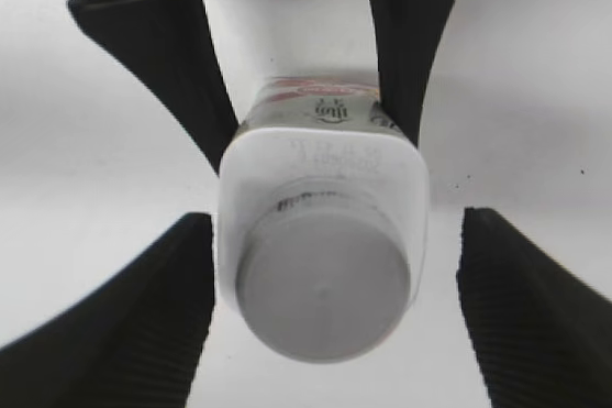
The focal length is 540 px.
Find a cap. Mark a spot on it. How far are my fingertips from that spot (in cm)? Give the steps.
Where the fingertips would meet: at (340, 252), depth ≈ 12.1 cm
Cap: at (321, 291), depth ≈ 11.4 cm
Ahead = object depth - fingertip depth = 11.4 - 12.1 = -0.7 cm
Right of the fingertips ≈ -0.4 cm
Down from the fingertips ≈ 0.7 cm
Straight-line distance = sqrt(ahead^2 + right^2 + down^2) = sqrt((-0.7)^2 + (-0.4)^2 + 0.7^2) = 1.1 cm
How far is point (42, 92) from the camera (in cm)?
22.8
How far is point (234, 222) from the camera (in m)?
0.133
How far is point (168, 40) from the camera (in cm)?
12.9
